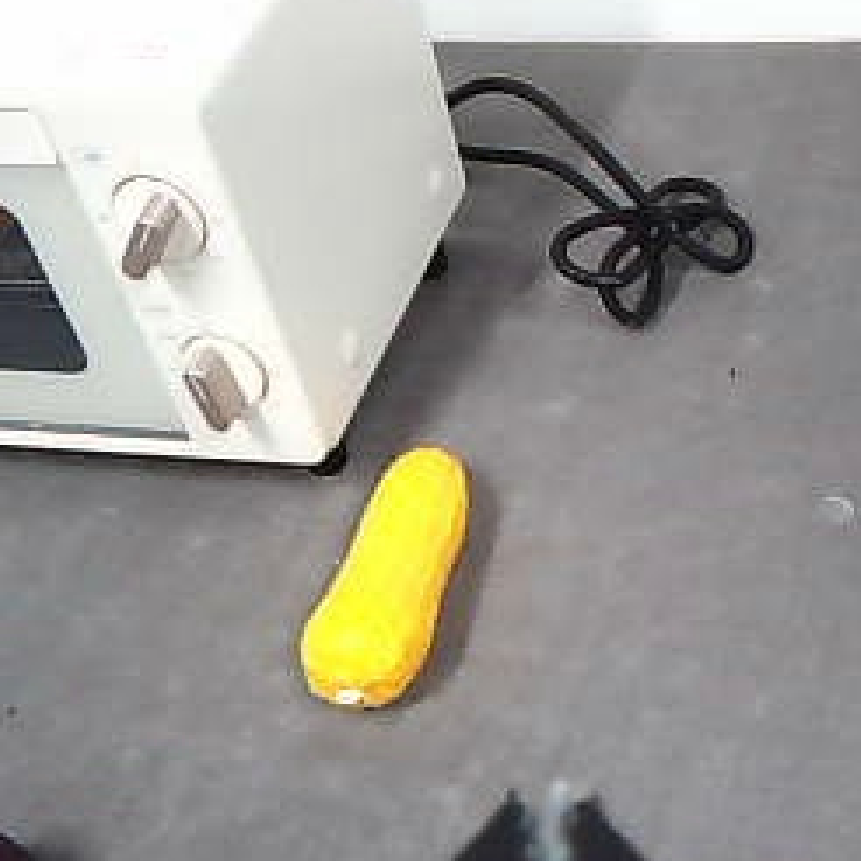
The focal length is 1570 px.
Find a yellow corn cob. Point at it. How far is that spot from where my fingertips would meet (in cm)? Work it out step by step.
Where the fingertips would meet: at (558, 834), depth ≈ 13.4 cm
Yellow corn cob: at (365, 642), depth ≈ 58.6 cm
Forward = object depth − fingertip depth = 58.6 − 13.4 = 45.2 cm
Right of the fingertips ≈ -7.2 cm
Down from the fingertips ≈ 1.6 cm
Straight-line distance = √(forward² + right² + down²) = √(45.2² + (-7.2)² + 1.6²) = 45.8 cm
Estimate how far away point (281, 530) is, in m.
0.688
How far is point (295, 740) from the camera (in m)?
0.606
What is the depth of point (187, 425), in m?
0.674
